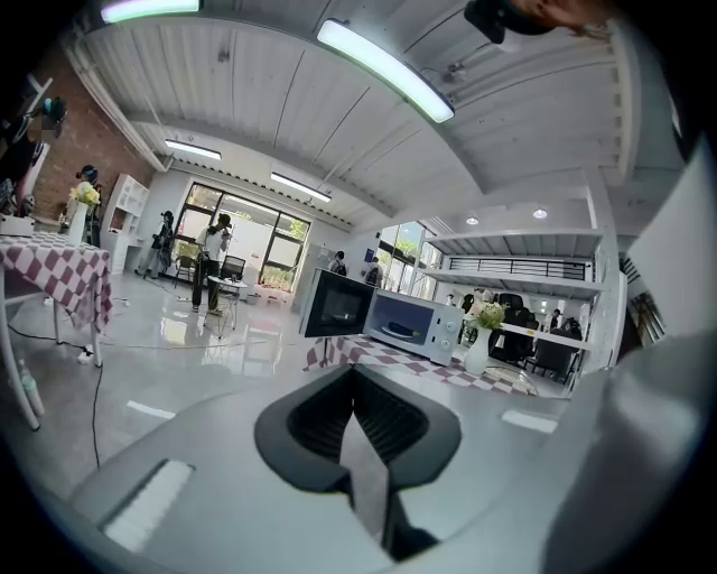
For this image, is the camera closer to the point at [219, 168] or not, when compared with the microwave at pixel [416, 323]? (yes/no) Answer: No.
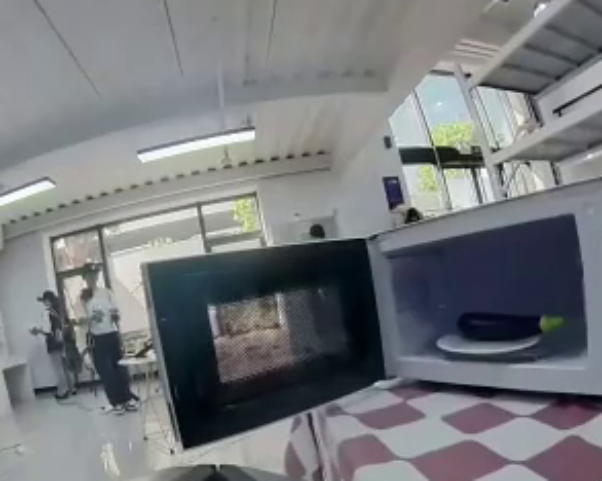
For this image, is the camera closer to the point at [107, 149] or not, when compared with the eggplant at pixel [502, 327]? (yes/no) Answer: No.
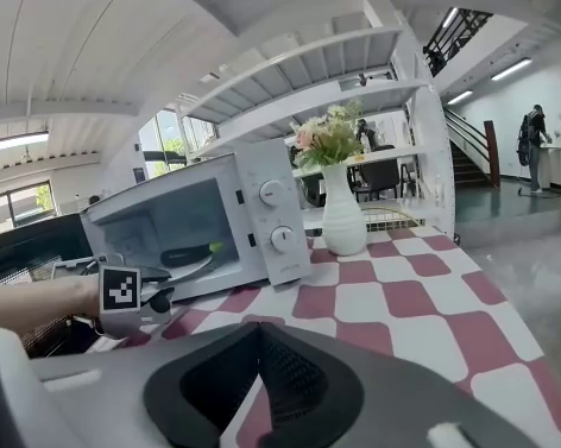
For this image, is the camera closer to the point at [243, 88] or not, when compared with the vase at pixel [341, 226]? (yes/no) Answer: No.
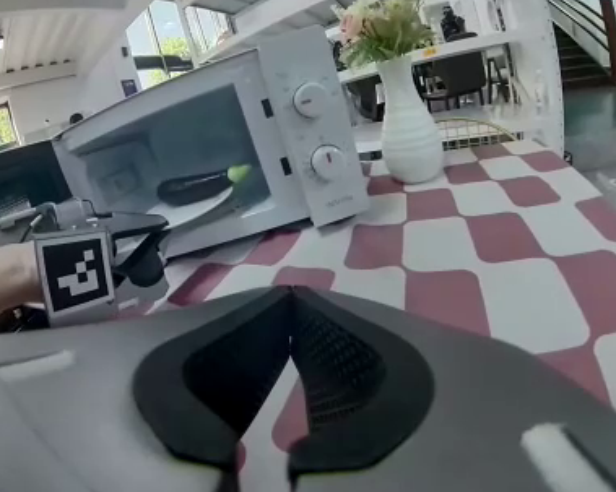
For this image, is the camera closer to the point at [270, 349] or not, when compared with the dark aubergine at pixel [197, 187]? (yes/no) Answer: Yes.
